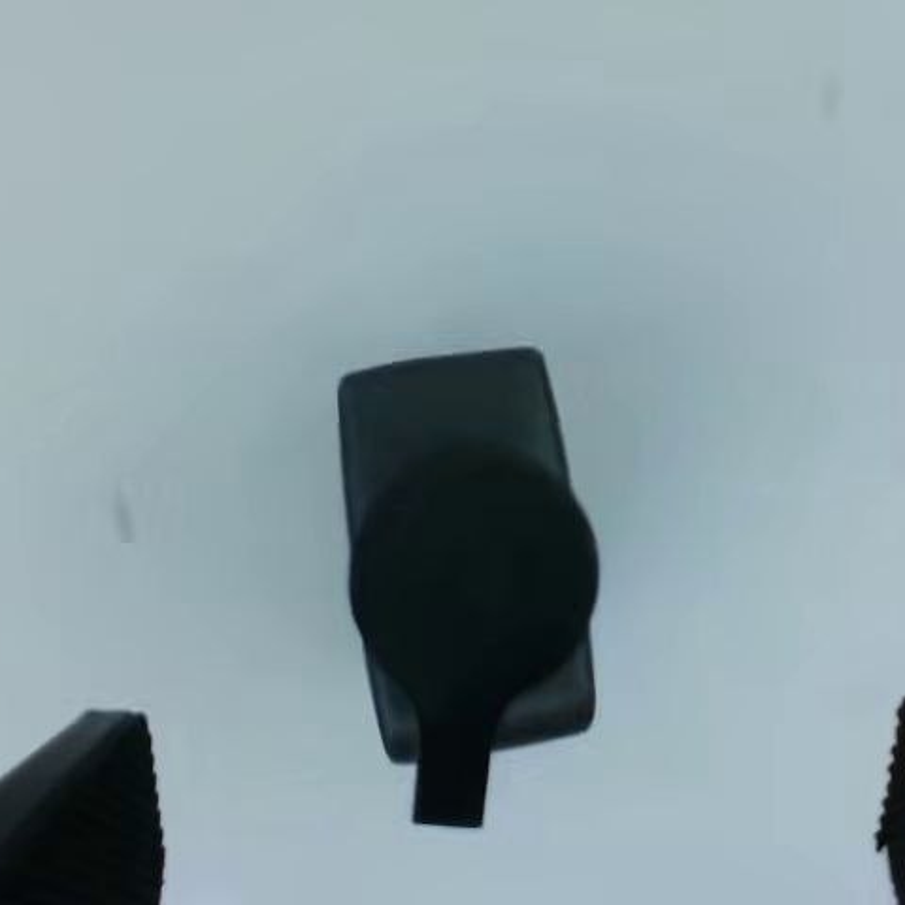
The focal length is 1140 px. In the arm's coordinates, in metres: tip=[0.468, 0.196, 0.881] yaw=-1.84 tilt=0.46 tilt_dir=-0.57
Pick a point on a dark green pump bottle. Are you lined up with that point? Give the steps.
Dark green pump bottle: at (466, 549)
Going straight down, the gripper lands at: (499, 710)
Offset right in the image ≈ -0.004 m
Offset up in the image ≈ 0.020 m
Image right, in the arm's axes = (cos(yaw), sin(yaw)) = (cos(-1.84), sin(-1.84)) = (-0.266, -0.964)
Image up, in the arm's axes = (-sin(yaw), cos(yaw)) = (0.964, -0.266)
Move = offset right × image right + offset up × image up = -0.004 × (-0.266, -0.964) + 0.020 × (0.964, -0.266) = (0.020, -0.001) m
Goal = tip + move = (0.468, 0.196) + (0.020, -0.001) = (0.488, 0.195) m
Distance to move = √(0.020² + (-0.001)²) = 0.02002 m
Lined up (within 0.02 m)? 0.02002 ≥ 0.02, so no
